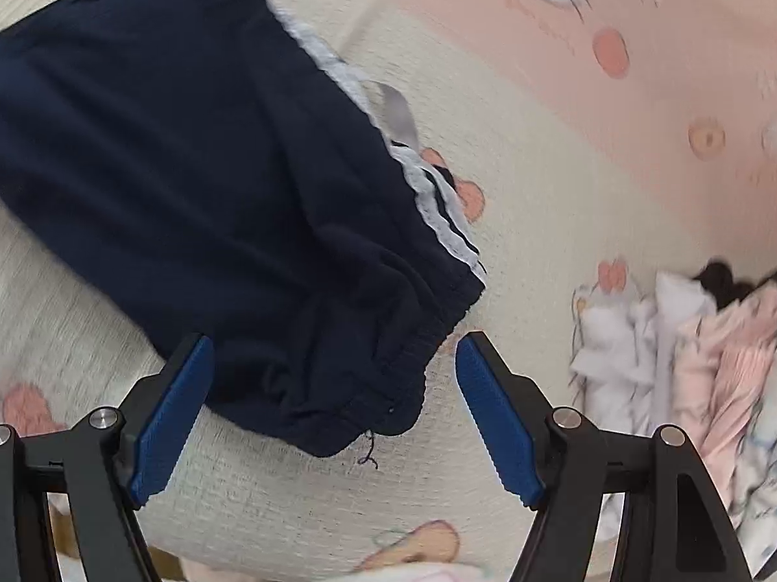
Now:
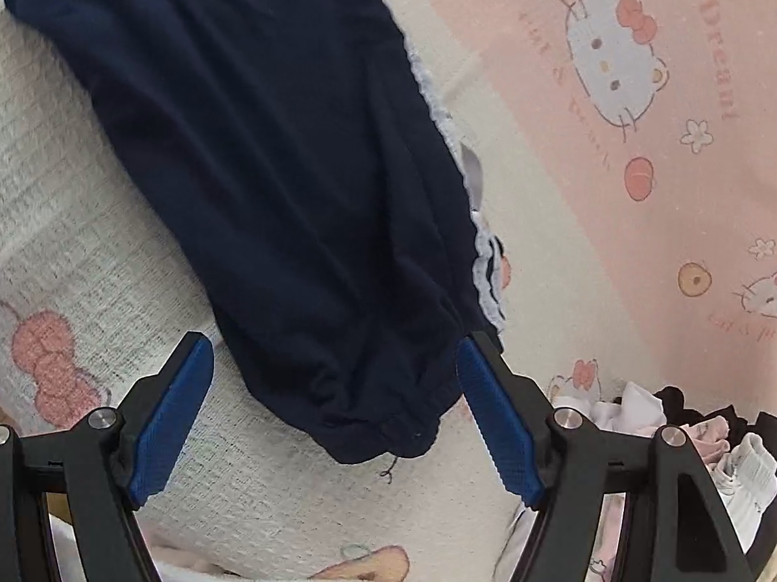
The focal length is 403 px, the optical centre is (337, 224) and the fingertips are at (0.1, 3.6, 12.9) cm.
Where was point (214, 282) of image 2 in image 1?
[144, 313]
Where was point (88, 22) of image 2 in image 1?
out of view
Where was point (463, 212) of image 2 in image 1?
[382, 153]
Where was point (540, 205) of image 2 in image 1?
[499, 114]
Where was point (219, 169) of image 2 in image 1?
[115, 208]
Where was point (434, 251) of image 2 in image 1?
[361, 207]
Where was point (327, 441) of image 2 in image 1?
[293, 438]
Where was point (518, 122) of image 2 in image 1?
[444, 37]
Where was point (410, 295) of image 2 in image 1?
[348, 261]
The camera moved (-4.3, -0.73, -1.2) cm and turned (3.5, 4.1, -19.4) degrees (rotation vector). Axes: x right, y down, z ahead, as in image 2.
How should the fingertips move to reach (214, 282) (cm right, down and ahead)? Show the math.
In image 1: (144, 313)
Lens distortion: too large to triangulate
Depth ≈ 13.6 cm
Right of the camera ≈ -4.3 cm
Down from the camera ≈ 2.1 cm
From the fingertips = (right, down, depth) - fingertips = (-4.3, 2.1, 13.6) - (0.1, 3.6, 12.9) = (-4.4, -1.5, 0.7) cm
Between the fingers? maybe
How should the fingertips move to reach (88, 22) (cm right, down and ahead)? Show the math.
In image 1: out of view, so can't triangulate
Depth ≈ 11.4 cm
Right of the camera ≈ -9.3 cm
Down from the camera ≈ -7.5 cm
From the fingertips = (right, down, depth) - fingertips = (-9.3, -7.5, 11.4) - (0.1, 3.6, 12.9) = (-9.4, -11.1, -1.5) cm
Between the fingers? no
